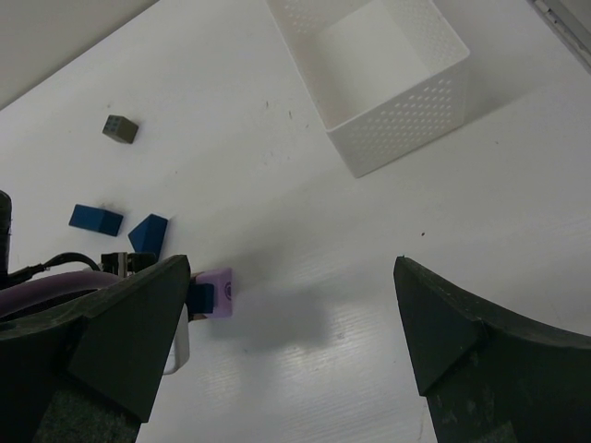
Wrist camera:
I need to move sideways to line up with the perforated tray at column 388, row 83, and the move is 9.4cm right.
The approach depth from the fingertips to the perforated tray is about 27.9cm.
